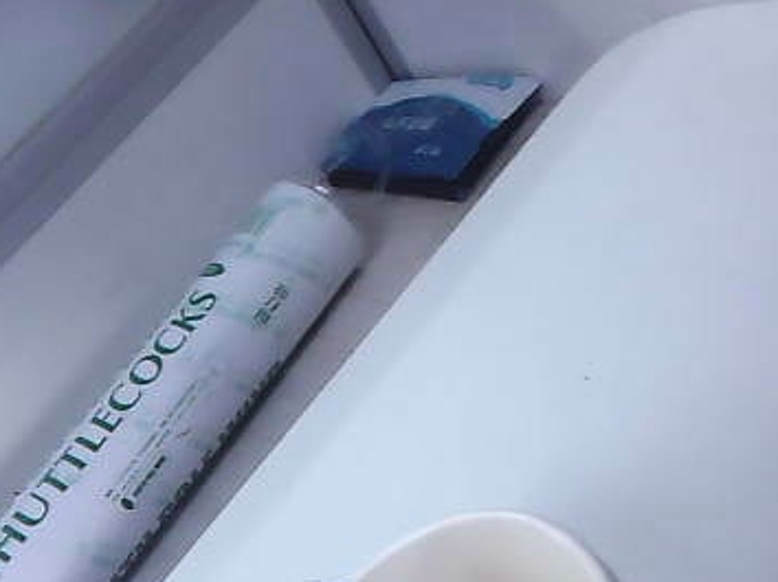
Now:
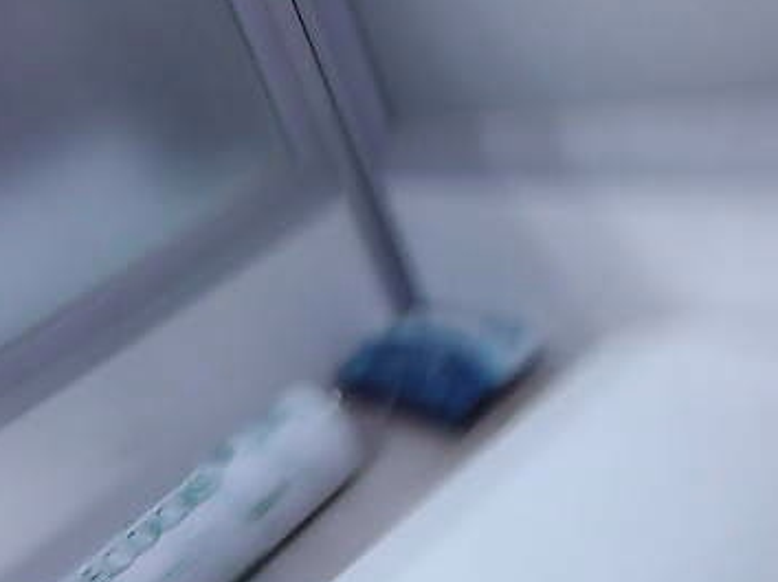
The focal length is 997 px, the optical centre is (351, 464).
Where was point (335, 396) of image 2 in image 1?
[322, 188]
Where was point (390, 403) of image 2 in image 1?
[381, 186]
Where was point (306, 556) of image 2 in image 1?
[322, 358]
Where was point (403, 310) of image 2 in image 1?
[382, 88]
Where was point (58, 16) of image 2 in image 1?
out of view
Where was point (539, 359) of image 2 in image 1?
[536, 100]
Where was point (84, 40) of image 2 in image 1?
out of view
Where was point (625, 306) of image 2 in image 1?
[616, 9]
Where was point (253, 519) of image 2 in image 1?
[258, 328]
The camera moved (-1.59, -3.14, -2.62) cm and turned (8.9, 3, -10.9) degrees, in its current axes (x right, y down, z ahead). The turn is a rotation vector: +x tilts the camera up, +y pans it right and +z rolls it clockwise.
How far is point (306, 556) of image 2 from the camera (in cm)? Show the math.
In image 1: (322, 358)
Lens distortion: small
Corrected for the turn = (322, 358) rotated by (-8.9, -3, 10.9) degrees = (276, 504)
Shift in y = 504 − 556 = -52 px
Pixels from centre = 504 − 464 = 40 px
Depth = (focal length × move down − pixels from centre × move ahead) ÷ shift = (997 × (-3.14) − 40 × (-2.62)) ÷ (-52) = (-3130.58 − (-104.8)) ÷ (-52) = -3025.78 ÷ (-52) = 58.2 cm
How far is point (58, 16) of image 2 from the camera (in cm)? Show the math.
In image 1: out of view, so can't triangulate
Depth by eye ≈ 55.9 cm
